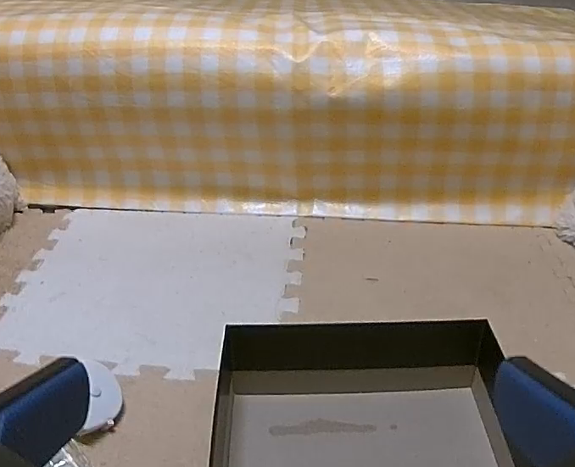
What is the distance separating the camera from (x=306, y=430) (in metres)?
0.454

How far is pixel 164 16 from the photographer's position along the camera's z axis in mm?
693

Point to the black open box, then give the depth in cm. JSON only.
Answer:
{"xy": [356, 431], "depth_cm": 45.1}

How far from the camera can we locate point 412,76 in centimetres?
65.3

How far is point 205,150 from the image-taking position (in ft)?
2.393

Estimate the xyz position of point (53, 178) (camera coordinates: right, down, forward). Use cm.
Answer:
(-30.6, -7.0, 78.4)

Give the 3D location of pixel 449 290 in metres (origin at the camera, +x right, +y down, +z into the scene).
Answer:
(0.163, 0.058, 0.625)

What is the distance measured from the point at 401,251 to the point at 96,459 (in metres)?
0.405

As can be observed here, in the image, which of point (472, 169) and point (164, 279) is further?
point (472, 169)

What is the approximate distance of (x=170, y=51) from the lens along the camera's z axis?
26.11 inches

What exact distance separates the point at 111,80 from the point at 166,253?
0.667 ft

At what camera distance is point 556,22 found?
0.847 meters

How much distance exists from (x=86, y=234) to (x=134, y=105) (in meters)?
0.164

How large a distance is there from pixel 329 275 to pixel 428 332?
0.205 meters

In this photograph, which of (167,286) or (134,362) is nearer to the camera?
(134,362)

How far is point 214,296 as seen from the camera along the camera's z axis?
2.030 feet

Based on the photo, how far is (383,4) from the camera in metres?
0.896

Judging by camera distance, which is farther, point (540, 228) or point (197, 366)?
point (540, 228)
